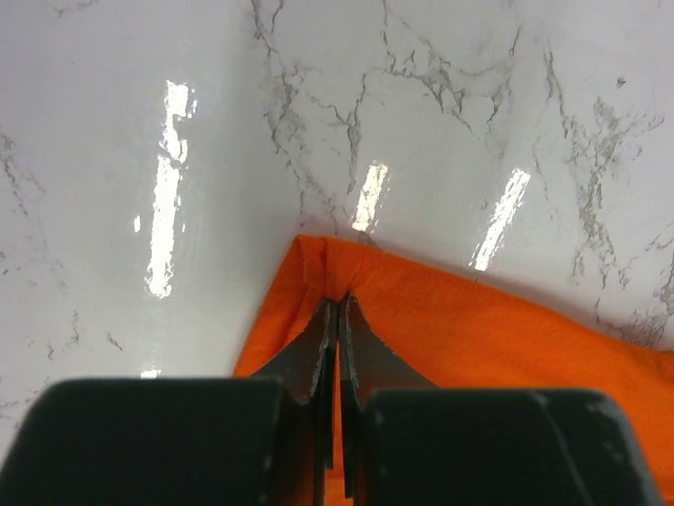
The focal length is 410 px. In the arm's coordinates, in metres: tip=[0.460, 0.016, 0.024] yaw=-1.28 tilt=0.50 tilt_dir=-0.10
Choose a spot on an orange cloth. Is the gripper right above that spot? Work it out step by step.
Orange cloth: at (464, 332)
Going straight down, the gripper lands at: (333, 292)
Gap right in the picture ≈ 0.056 m
Gap up in the picture ≈ -0.025 m
Picture right, in the arm's axes = (cos(yaw), sin(yaw)) = (cos(-1.28), sin(-1.28)) = (0.287, -0.958)
Picture up, in the arm's axes = (-sin(yaw), cos(yaw)) = (0.958, 0.287)
Move = gap right × picture right + gap up × picture up = 0.056 × (0.287, -0.958) + (-0.025) × (0.958, 0.287) = (-0.008, -0.061) m
Goal = tip + move = (0.460, 0.016) + (-0.008, -0.061) = (0.452, -0.045) m
Length of the move = √((-0.008)² + (-0.061)²) = 0.062 m
Lined up (within 0.02 m)? 0.062 ≥ 0.02, so no
